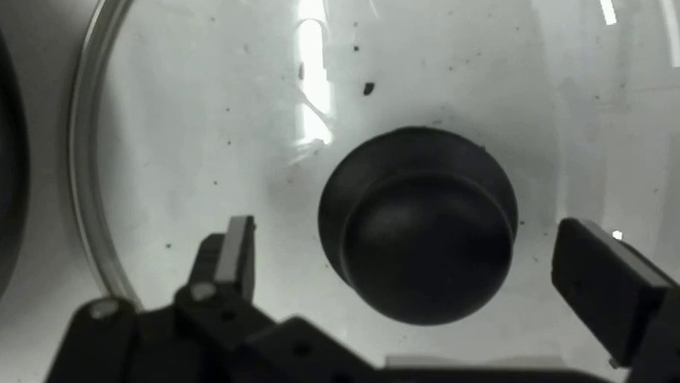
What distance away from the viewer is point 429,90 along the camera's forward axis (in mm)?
192

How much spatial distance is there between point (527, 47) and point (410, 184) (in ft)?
0.21

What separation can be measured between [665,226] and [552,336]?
0.186 ft

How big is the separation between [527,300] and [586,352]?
0.03m

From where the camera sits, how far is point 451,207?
16.3 cm

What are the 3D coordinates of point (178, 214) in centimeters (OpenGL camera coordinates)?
(-6.3, -0.9, -21.1)

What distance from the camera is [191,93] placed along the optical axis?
19.5cm

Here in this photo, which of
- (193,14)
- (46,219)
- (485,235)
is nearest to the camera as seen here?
(485,235)

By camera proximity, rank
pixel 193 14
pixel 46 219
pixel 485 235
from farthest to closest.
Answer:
pixel 46 219, pixel 193 14, pixel 485 235

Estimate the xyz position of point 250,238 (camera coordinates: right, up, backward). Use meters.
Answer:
(-0.023, -0.012, -0.142)

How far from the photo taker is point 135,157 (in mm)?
204

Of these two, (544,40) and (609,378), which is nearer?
(544,40)

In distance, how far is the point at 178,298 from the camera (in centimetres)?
11.2

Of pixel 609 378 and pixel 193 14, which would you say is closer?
pixel 193 14

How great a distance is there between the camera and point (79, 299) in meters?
0.23

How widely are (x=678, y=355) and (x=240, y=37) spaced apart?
153mm

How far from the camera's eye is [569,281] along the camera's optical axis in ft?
0.52

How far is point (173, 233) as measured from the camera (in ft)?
0.70

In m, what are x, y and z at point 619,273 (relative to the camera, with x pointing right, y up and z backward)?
(0.066, -0.019, -0.136)

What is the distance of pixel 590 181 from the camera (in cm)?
19.9

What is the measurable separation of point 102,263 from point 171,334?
126 millimetres

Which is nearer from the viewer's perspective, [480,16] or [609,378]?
[480,16]

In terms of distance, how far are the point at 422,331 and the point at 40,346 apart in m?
0.17
